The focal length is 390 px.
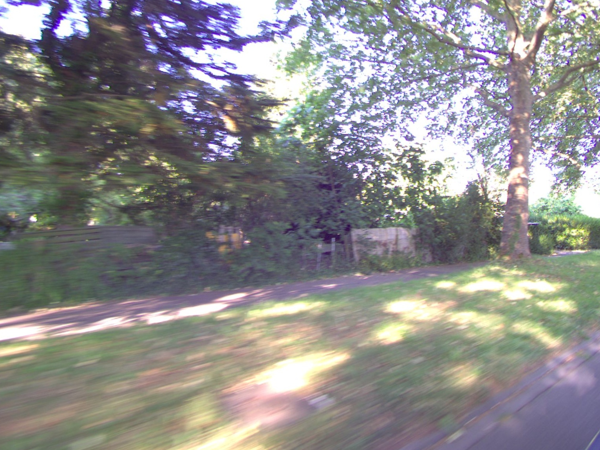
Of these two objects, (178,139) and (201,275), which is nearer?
(201,275)

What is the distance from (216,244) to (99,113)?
532 cm

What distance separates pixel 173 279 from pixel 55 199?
3251 mm

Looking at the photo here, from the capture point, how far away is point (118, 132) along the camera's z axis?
33.8 ft

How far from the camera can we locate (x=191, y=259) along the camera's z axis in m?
11.1

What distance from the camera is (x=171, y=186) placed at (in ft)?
38.5

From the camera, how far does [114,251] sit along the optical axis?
31.4 feet

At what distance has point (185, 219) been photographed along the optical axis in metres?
11.7

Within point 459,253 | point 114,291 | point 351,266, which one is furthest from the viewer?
point 459,253

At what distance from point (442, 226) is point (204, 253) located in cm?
1220

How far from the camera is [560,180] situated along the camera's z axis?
1195 inches

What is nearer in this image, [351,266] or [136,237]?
[136,237]

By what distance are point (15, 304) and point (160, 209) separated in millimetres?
4228

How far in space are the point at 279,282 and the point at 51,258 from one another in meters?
5.91

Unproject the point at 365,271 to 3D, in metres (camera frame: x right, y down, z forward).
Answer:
(2.42, 1.67, 14.33)

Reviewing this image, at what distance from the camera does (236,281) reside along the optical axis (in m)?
11.3

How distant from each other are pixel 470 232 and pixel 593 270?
862 cm

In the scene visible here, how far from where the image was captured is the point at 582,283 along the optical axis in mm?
7972

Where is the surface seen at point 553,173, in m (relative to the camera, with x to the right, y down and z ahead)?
(19.53, -3.83, 29.13)

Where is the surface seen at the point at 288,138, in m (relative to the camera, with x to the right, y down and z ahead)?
(-0.47, -3.66, 17.06)

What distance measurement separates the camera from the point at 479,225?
828 inches

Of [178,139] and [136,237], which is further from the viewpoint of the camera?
[178,139]

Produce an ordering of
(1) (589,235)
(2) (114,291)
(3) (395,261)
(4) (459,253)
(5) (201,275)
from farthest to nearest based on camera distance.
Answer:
(1) (589,235) > (4) (459,253) > (3) (395,261) > (5) (201,275) > (2) (114,291)
